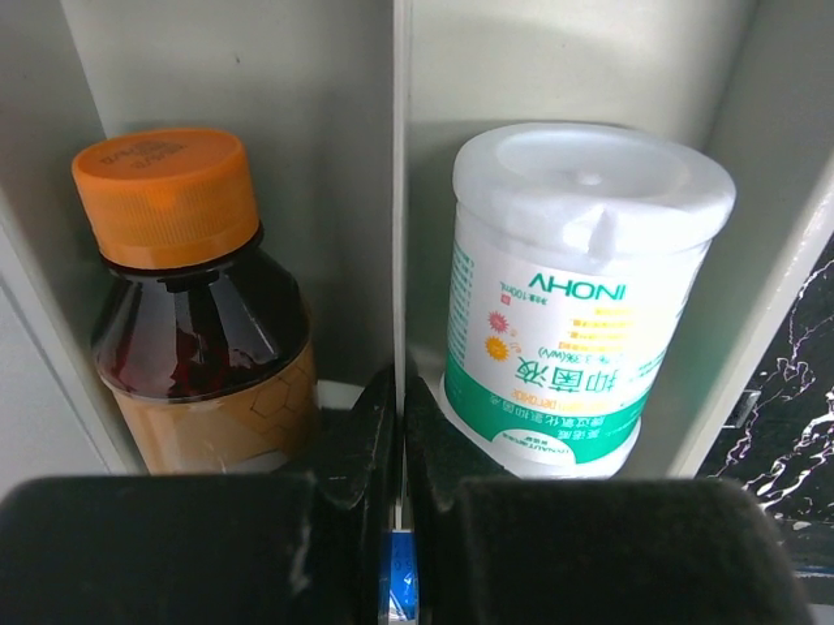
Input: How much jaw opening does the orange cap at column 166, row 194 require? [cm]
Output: I'd estimate 3.5cm.
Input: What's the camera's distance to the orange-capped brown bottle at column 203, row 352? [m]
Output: Maybe 0.118m.
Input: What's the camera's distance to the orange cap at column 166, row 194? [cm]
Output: Close to 10.4cm.
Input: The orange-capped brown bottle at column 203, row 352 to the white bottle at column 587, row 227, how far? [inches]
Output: The distance is about 3.5in.
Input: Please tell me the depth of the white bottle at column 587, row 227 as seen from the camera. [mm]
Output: About 105mm from the camera.
